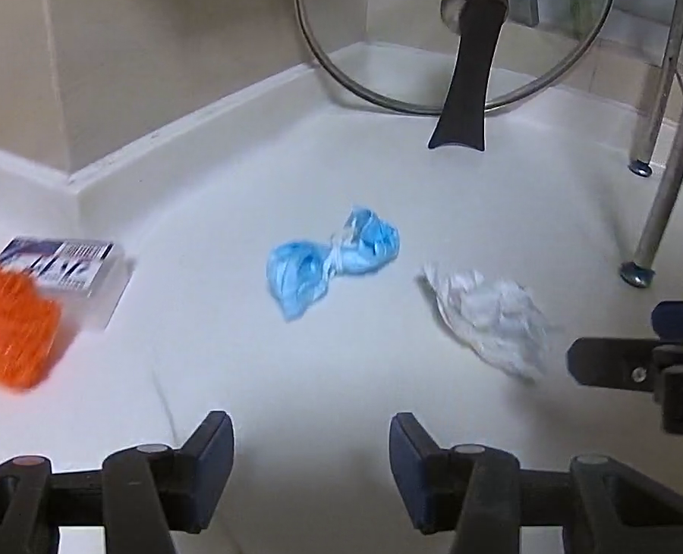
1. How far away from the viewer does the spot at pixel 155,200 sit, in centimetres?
40.7
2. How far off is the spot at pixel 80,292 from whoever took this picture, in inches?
11.6
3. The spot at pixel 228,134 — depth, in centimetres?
46.6
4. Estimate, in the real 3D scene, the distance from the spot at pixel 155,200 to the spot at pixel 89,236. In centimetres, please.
6.8
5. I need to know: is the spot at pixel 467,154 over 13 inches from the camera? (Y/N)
Y
